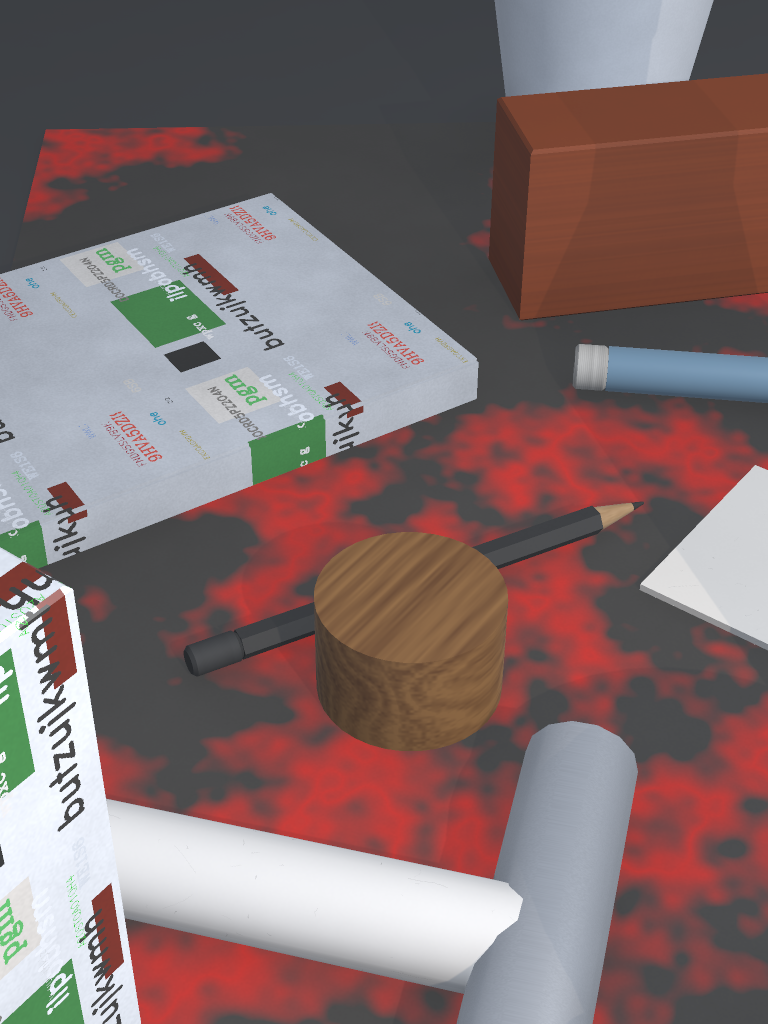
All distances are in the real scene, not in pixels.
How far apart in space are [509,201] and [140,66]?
0.248 m

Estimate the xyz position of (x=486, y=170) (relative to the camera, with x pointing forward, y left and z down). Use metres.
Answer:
(0.647, -0.041, -0.136)

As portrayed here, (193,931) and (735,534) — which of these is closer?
(193,931)

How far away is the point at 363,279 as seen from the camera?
55.3cm

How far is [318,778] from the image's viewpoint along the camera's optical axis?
1.312 feet

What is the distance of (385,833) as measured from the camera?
0.387 m

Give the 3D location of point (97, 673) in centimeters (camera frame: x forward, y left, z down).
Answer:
(42.8, 7.6, 4.3)

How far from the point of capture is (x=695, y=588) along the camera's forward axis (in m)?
0.451

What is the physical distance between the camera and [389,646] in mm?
391

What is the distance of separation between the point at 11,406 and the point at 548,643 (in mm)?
181

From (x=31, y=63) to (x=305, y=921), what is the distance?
0.501 meters

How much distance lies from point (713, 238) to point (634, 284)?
31 millimetres

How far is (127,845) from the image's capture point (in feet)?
1.156

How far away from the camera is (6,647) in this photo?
0.686 ft

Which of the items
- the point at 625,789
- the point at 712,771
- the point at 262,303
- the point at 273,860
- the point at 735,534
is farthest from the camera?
the point at 262,303

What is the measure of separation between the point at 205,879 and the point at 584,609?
0.147 meters

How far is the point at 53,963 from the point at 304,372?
0.937 feet

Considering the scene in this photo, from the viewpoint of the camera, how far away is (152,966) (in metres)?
0.357

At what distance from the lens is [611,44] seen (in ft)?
1.946

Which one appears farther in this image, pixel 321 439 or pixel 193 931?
pixel 321 439

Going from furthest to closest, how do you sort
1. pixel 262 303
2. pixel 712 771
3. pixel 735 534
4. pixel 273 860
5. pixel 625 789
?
pixel 262 303 > pixel 735 534 > pixel 712 771 > pixel 625 789 > pixel 273 860

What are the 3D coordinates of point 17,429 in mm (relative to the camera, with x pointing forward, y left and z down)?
(485, 110, -25)
